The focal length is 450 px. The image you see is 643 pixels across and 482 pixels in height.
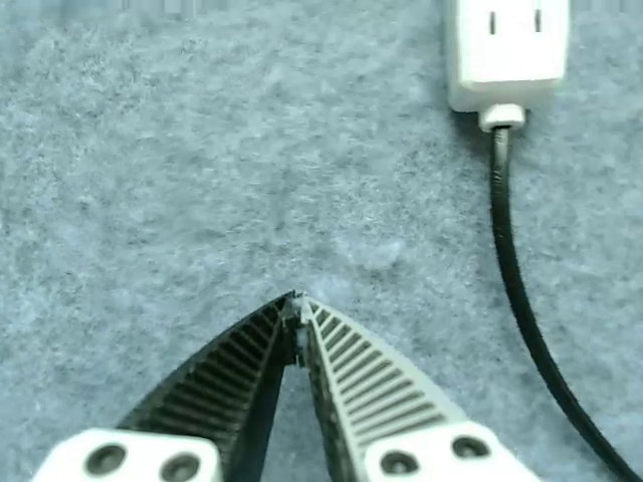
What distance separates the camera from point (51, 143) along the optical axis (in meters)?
0.131

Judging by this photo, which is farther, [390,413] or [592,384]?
[592,384]

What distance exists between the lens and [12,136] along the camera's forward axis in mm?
131

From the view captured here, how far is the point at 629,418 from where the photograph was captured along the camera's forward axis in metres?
0.125

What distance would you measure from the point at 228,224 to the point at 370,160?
4.4 centimetres

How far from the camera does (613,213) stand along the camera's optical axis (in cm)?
12.8

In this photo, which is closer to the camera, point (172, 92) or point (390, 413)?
point (390, 413)

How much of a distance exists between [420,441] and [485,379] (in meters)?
0.059

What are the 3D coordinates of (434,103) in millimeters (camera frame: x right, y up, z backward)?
(32, 39, -130)

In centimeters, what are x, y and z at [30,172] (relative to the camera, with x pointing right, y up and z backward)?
(-8.4, 1.9, -13.0)

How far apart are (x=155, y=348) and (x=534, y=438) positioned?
10.8 centimetres

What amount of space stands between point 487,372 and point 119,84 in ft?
0.435

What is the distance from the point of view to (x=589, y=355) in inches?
4.98

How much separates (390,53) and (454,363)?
9.0cm

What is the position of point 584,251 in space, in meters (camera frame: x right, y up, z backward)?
(0.073, -0.003, -0.128)

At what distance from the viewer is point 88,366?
127 millimetres

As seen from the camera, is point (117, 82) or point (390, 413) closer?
point (390, 413)

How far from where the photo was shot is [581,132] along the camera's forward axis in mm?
129

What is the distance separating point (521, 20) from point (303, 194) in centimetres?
7.1

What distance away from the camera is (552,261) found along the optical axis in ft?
0.419

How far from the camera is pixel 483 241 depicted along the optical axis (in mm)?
128
